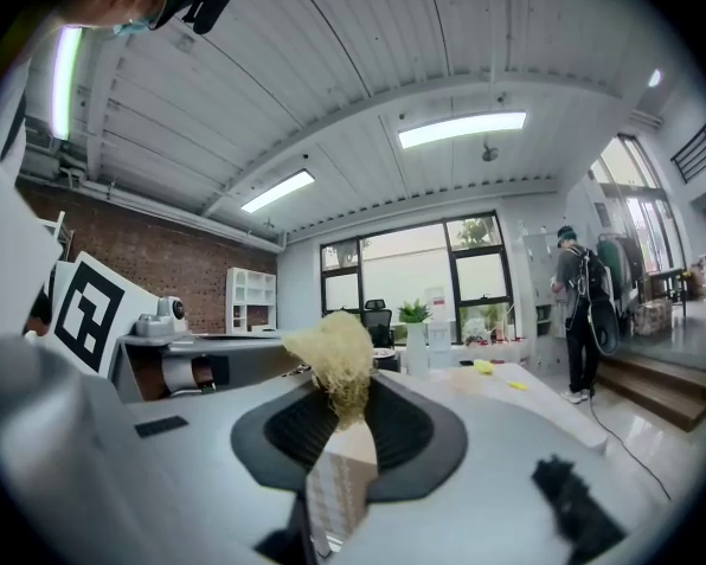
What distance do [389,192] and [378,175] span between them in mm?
463

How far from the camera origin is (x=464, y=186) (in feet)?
8.057

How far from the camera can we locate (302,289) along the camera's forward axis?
12.288 ft

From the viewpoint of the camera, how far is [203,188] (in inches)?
81.66

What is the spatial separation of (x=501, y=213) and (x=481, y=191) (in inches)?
19.81

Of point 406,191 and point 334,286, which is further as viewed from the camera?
point 334,286

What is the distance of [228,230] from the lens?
2740mm

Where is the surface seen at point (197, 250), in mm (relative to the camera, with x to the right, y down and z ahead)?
(-2684, -546, 2492)

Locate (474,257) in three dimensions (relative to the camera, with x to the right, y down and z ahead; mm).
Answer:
(2071, -424, 2677)

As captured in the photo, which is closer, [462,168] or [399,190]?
[462,168]

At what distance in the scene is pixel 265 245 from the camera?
352.1cm

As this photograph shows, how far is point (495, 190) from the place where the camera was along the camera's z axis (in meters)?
2.241

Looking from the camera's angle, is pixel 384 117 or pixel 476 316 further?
pixel 476 316

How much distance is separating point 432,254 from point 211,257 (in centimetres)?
398.2

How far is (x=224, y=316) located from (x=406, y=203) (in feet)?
12.582

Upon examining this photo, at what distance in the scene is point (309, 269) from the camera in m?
3.731

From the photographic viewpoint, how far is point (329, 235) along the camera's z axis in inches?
143.18
